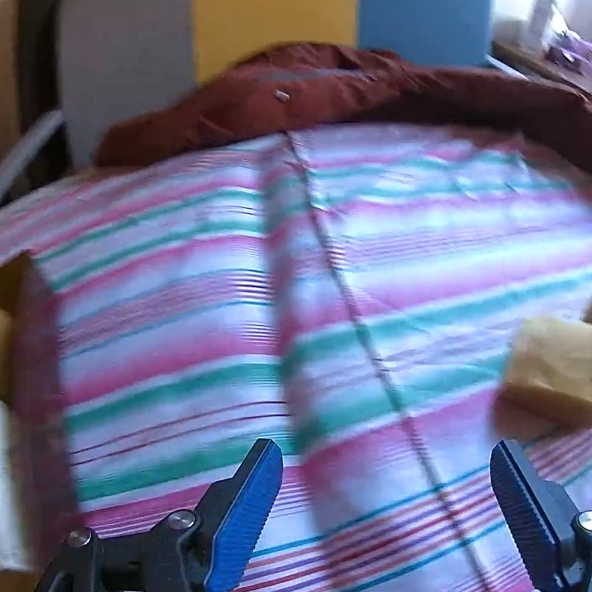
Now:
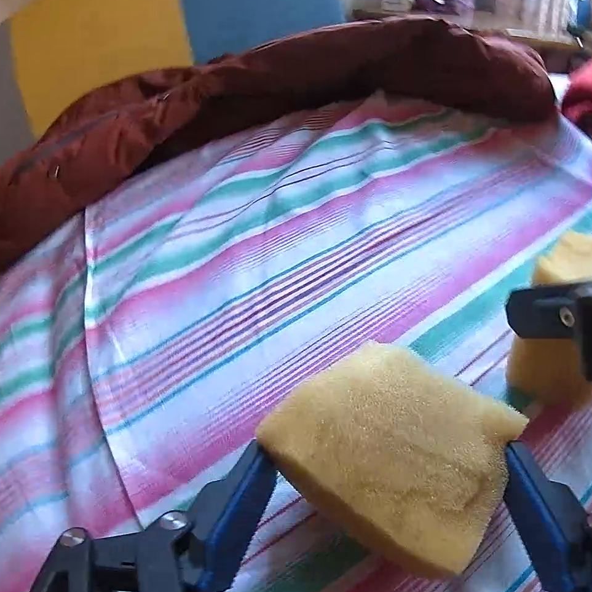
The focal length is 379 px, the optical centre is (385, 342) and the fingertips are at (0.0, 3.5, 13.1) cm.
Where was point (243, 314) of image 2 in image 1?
[436, 236]
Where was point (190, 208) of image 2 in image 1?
[390, 164]
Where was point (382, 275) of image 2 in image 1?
[518, 247]
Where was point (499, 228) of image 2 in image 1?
[587, 247]
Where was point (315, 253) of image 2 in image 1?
[480, 221]
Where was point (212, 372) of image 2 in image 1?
[418, 259]
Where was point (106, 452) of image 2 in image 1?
[335, 280]
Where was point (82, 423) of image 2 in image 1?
[312, 260]
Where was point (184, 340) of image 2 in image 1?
[398, 237]
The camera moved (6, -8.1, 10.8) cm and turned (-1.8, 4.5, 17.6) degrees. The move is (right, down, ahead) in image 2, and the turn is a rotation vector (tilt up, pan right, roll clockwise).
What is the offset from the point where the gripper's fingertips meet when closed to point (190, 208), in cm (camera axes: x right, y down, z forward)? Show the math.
Same point in image 1: (390, 164)
Lens distortion: too large to triangulate
Estimated depth ~ 22.3 cm
Right of the camera ~ -13.4 cm
Down from the camera ~ -9.2 cm
Offset = (right, down, depth) - fingertips = (-13.4, -9.2, 22.3) - (0.0, 3.5, 13.1) = (-13.4, -12.7, 9.2) cm
If I closed now, would that point be between the fingertips? no
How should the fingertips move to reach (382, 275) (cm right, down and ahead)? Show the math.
Same point in image 1: (518, 247)
Lens distortion: too large to triangulate
Estimated depth ~ 19.5 cm
Right of the camera = (x - centre x) * depth / focal length = (382 - 385) * 19.5 / 379 = -0.2 cm
Down from the camera = (y - centre y) * depth / focal length = (275 - 342) * 19.5 / 379 = -3.4 cm
Offset = (right, down, depth) - fingertips = (-0.2, -3.4, 19.5) - (0.0, 3.5, 13.1) = (-0.2, -6.9, 6.4) cm
If I closed now, would that point be between the fingertips? no
